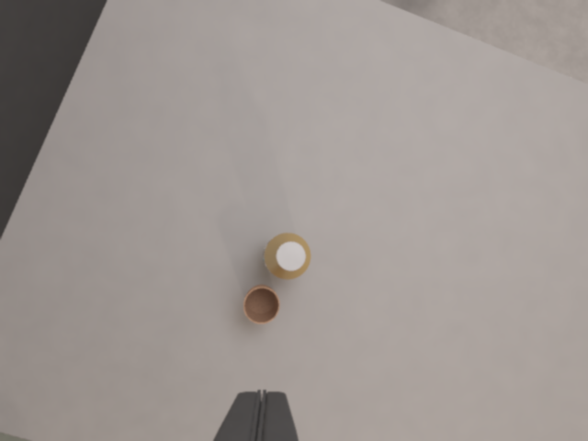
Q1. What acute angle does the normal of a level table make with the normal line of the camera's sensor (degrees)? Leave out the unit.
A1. 9

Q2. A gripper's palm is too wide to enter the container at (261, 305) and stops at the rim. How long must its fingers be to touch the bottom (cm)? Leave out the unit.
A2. 5.2

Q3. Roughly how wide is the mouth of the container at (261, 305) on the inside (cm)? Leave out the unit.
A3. 4.1

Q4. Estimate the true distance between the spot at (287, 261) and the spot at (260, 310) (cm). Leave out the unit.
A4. 14.0

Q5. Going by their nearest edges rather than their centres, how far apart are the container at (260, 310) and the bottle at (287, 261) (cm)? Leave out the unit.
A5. 1.7

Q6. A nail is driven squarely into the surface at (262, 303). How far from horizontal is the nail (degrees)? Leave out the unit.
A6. 90

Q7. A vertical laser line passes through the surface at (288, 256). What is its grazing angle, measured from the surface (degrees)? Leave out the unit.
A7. 90

